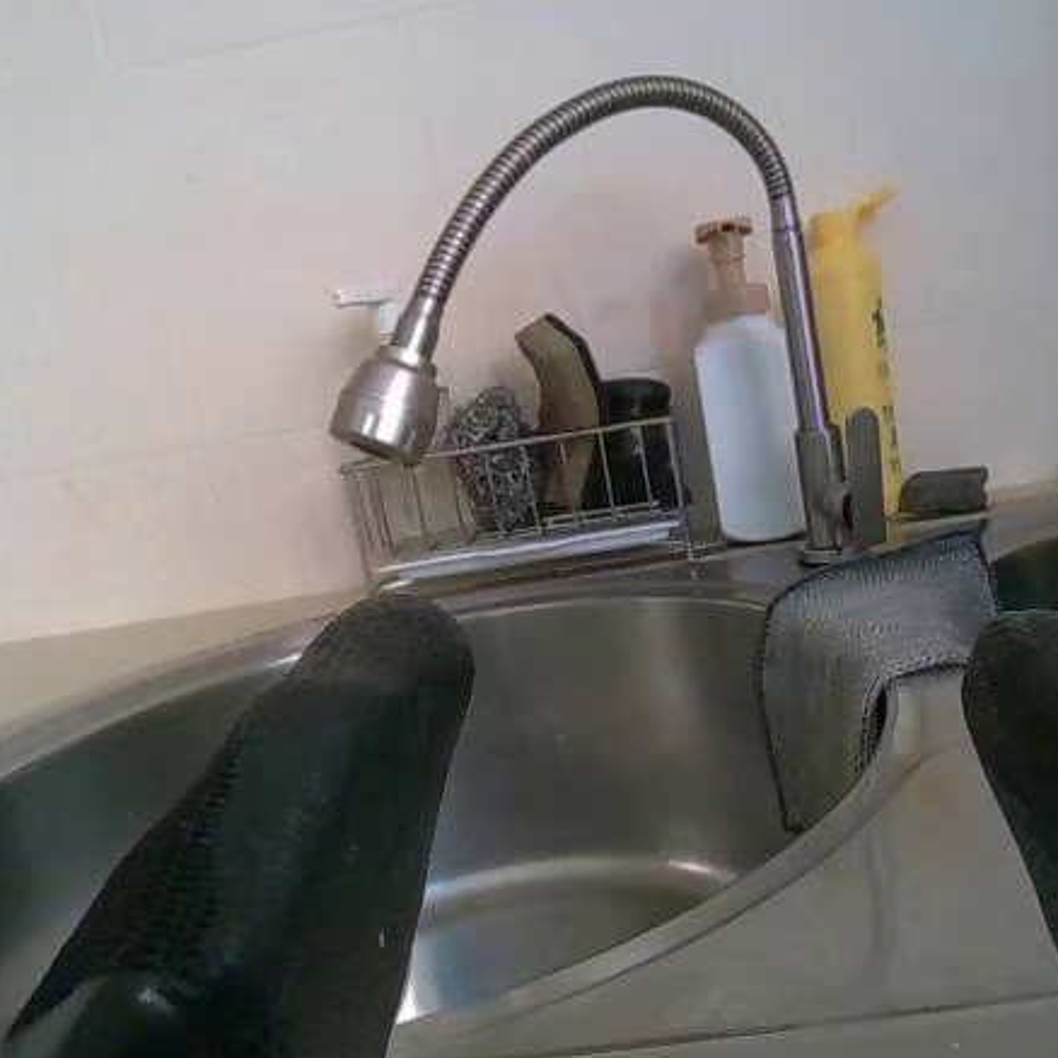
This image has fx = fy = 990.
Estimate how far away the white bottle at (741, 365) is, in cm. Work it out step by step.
True size ≈ 19.2 cm
Opposite edges: (721, 220), (767, 540)
Apparent size = sqrt((767 - 721)^2 + (540 - 220)^2) = 323 px
Depth = focal length * true size / apparent size = 990 * 19.2 / 323 = 58.8 cm
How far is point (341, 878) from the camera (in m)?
0.07
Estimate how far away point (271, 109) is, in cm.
61.8
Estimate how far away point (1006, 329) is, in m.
0.62
